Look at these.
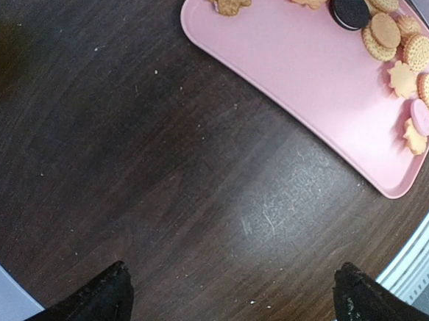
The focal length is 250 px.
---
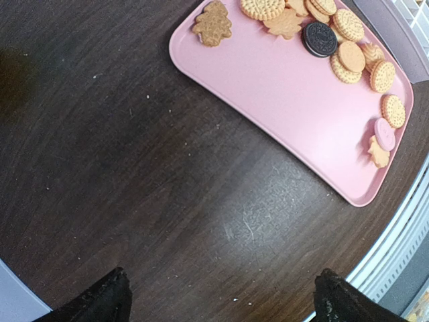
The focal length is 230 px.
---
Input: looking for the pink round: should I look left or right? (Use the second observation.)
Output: right
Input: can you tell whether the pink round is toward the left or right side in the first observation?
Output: right
